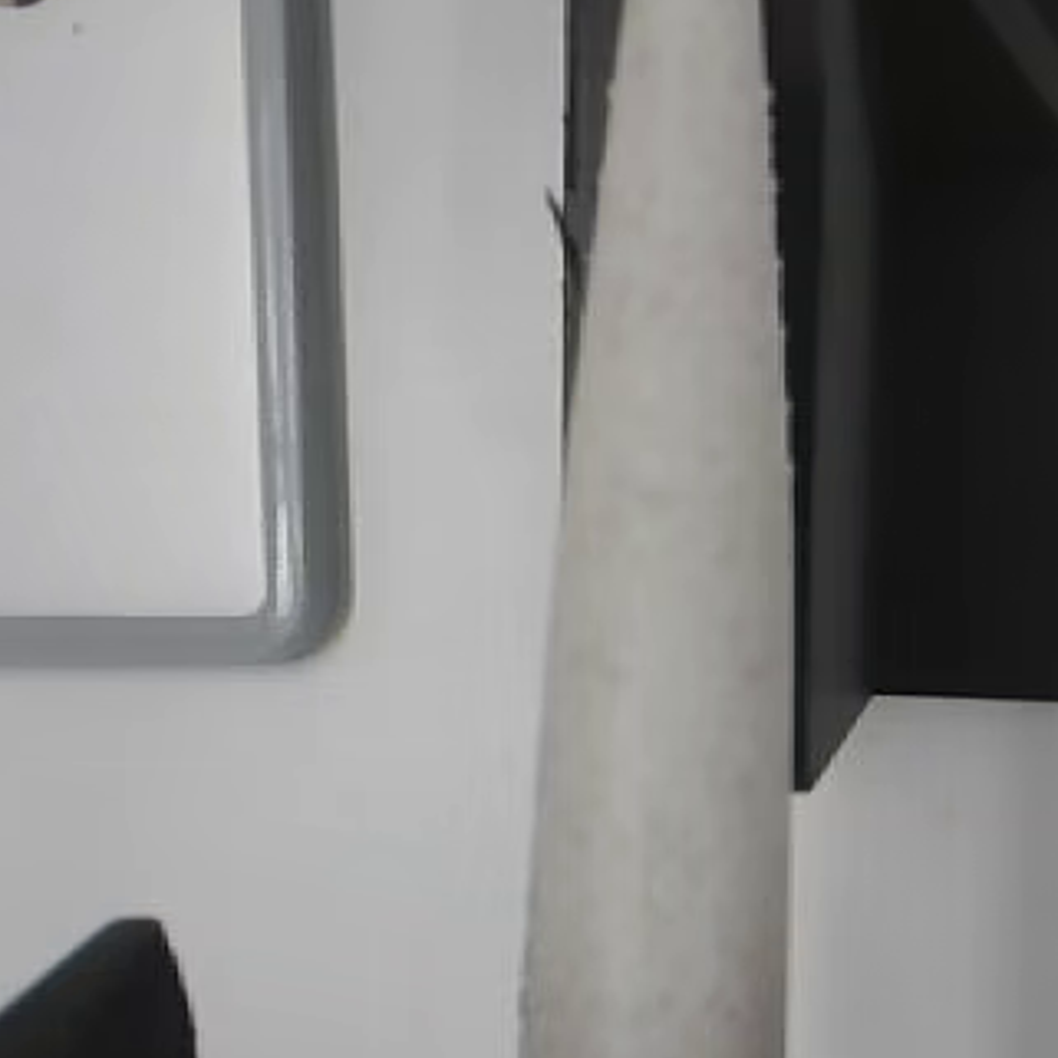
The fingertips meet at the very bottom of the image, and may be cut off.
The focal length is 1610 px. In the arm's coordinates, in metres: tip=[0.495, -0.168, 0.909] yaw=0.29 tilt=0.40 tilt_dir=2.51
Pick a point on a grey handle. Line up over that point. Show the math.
Grey handle: at (660, 795)
Going straight down, the gripper lands at: (643, 1043)
Gap right in the image ≈ 0.003 m
Gap up in the image ≈ 0.021 m
Image right, in the arm's axes = (cos(yaw), sin(yaw)) = (cos(0.29), sin(0.29)) = (0.958, 0.286)
Image up, in the arm's axes = (-sin(yaw), cos(yaw)) = (-0.286, 0.958)
Move = gap right × image right + gap up × image up = 0.003 × (0.958, 0.286) + 0.021 × (-0.286, 0.958) = (-0.003, 0.021) m
Goal = tip + move = (0.495, -0.168) + (-0.003, 0.021) = (0.492, -0.147) m
Distance to move = √((-0.003)² + 0.021²) = 0.021 m
Lined up before moving (within 0.02 m)? 0.021 ≥ 0.02, so no
